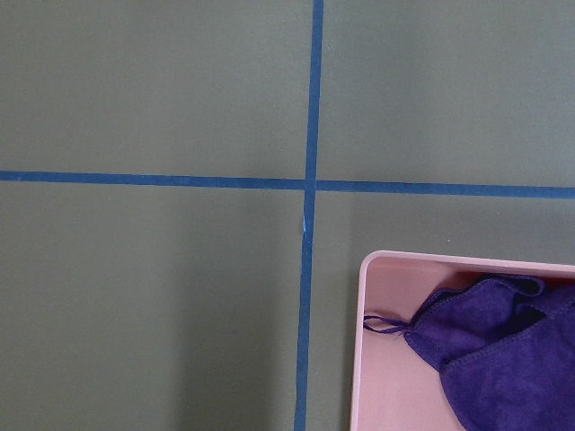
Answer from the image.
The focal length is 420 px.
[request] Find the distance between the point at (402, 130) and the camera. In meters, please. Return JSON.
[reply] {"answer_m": 0.392}
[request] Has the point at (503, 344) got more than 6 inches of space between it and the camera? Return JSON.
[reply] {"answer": true}
